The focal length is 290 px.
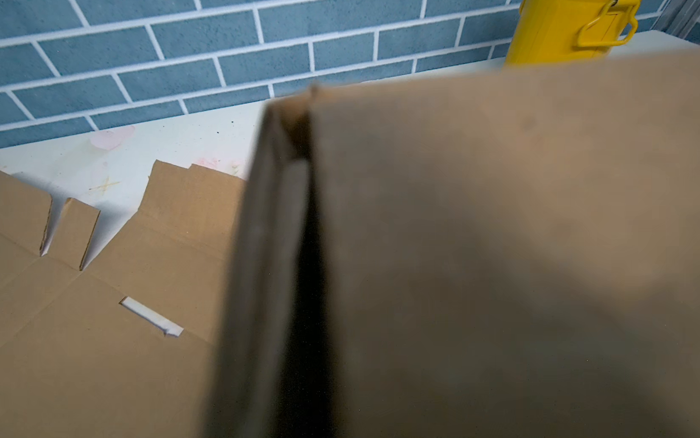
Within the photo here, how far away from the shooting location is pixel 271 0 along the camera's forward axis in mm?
355

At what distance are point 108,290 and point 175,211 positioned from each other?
0.242 ft

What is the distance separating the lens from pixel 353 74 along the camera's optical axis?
17.47 inches

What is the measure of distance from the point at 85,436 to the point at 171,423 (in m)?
0.05

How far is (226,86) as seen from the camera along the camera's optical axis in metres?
0.40

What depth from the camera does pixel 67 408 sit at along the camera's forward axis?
149 mm

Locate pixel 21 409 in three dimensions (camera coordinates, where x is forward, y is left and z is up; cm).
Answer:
(14.8, 19.7, -10.6)

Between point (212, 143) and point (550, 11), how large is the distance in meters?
0.36

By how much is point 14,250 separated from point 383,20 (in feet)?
1.54

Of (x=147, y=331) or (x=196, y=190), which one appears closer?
(x=147, y=331)

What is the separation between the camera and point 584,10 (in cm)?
28.4

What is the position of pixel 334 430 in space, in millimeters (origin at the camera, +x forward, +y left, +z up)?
(73, 4, -53)

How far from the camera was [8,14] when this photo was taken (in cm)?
29.1

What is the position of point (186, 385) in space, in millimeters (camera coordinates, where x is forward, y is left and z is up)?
(159, 98, -93)

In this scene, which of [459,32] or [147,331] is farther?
[459,32]

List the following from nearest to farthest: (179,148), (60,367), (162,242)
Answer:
(60,367), (162,242), (179,148)

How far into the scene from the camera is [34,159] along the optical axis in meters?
0.32

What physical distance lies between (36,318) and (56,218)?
11.0cm

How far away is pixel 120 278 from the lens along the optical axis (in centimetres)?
20.8

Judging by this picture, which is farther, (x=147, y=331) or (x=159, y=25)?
(x=159, y=25)

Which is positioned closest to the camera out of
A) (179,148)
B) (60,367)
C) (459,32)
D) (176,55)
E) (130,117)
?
(60,367)

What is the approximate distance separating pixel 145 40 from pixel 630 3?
48.8 cm

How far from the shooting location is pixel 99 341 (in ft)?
0.57
